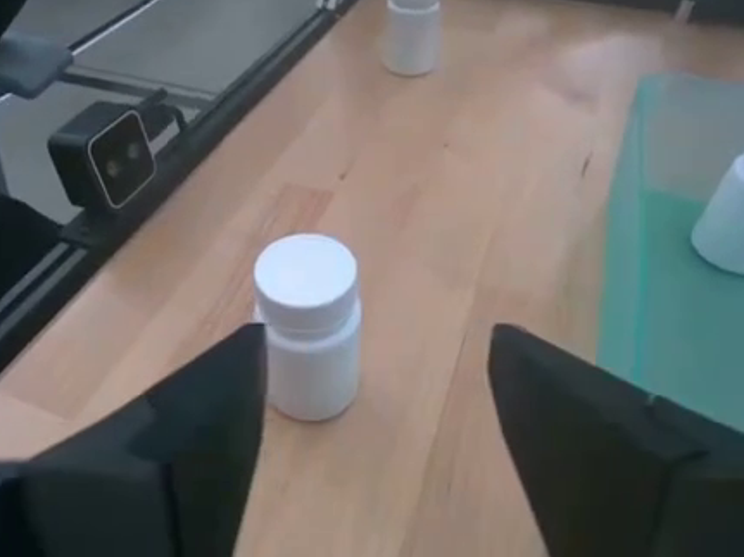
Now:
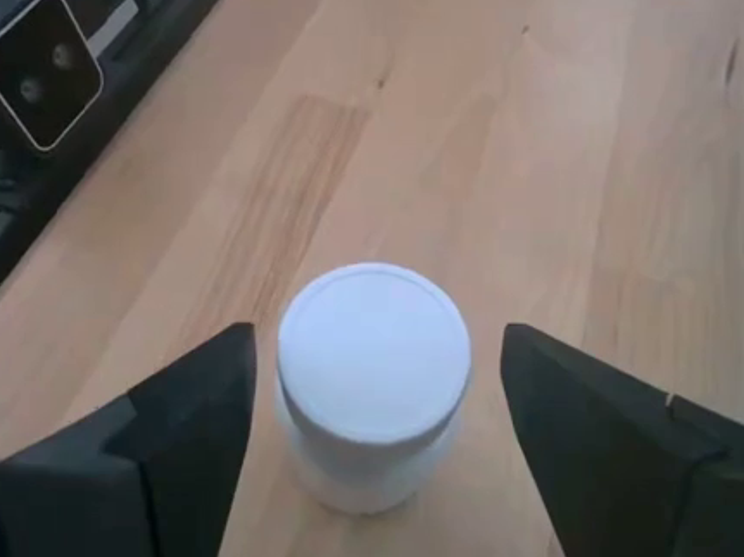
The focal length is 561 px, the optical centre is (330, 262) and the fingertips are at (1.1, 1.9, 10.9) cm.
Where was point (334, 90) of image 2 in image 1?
[309, 180]
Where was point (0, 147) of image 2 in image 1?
[85, 206]
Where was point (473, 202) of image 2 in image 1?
[400, 247]
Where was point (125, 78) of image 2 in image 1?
[169, 170]
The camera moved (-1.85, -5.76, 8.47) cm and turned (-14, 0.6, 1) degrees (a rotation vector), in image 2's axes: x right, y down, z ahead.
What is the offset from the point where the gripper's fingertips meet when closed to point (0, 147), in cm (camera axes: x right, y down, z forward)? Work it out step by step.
Match in image 1: (85, 206)
Lens distortion: small
With the camera's turn undone = (85, 206) rotated by (14, -0.6, -1) degrees = (62, 65)
Disparity in y = 65 - 147 = -82 px
Pixels from centre = 65 - 262 = -197 px
Depth = (focal length × move down - pixels from centre × move ahead) / disparity = (561 × (-5.76) - (-197) × 8.47) / (-82) = (-3231.36 - (-1668.59)) / (-82) = -1562.77 / (-82) = 19.1 cm
Right of the camera = (x - centre x) × depth / focal length = (0 - 330) × 19.1 / 561 = -11.2 cm
Down from the camera = (y - centre y) × depth / focal length = (147 - 262) × 19.1 / 561 = -3.9 cm
From the fingertips = (right, down, depth) - fingertips = (-11.2, -3.9, 19.1) - (1.1, 1.9, 10.9) = (-12.3, -5.8, 8.2) cm
Is that point where the fingertips would close? no
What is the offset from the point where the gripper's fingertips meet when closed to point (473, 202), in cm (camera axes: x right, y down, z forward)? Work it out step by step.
Match in image 1: (400, 247)
Lens distortion: small
With the camera's turn undone = (400, 247) rotated by (14, -0.6, -1) degrees = (395, 105)
Disparity in y = 105 - 202 = -97 px
Pixels from centre = 105 - 262 = -157 px
Depth = (focal length × move down - pixels from centre × move ahead) / disparity = (561 × (-5.76) - (-157) × 8.47) / (-97) = (-3231.36 - (-1329.79)) / (-97) = -1901.57 / (-97) = 19.6 cm
Right of the camera = (x - centre x) × depth / focal length = (473 - 330) × 19.6 / 561 = 5.0 cm
Down from the camera = (y - centre y) × depth / focal length = (202 - 262) × 19.6 / 561 = -2.1 cm
From the fingertips = (right, down, depth) - fingertips = (5.0, -2.1, 19.6) - (1.1, 1.9, 10.9) = (3.9, -4.0, 8.7) cm
Is that point where the fingertips would close? no
